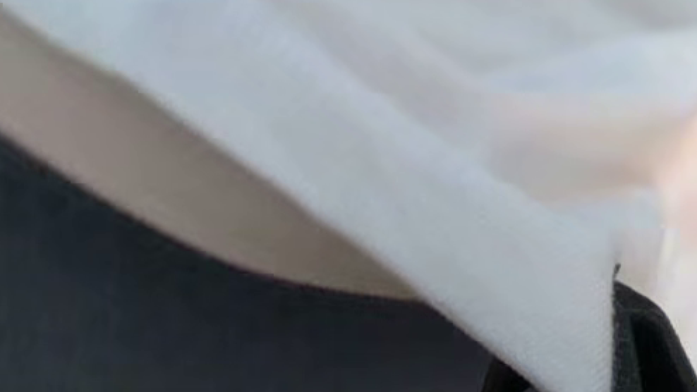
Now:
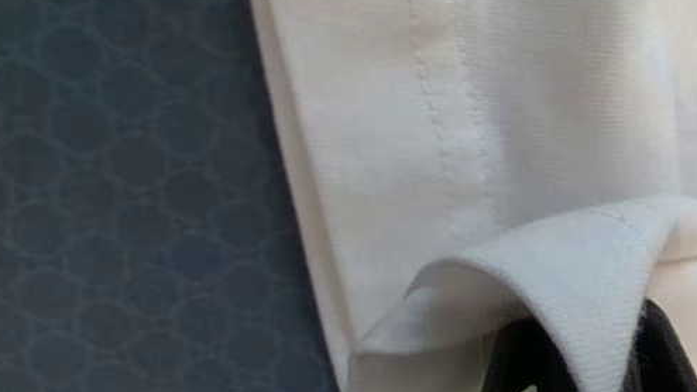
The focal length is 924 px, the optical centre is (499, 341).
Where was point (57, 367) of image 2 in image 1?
out of view
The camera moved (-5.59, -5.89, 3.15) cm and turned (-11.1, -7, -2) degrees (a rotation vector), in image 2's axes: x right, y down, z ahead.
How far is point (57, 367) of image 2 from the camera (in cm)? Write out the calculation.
In image 1: out of view, so can't triangulate
Depth by eye ≈ 12.1 cm
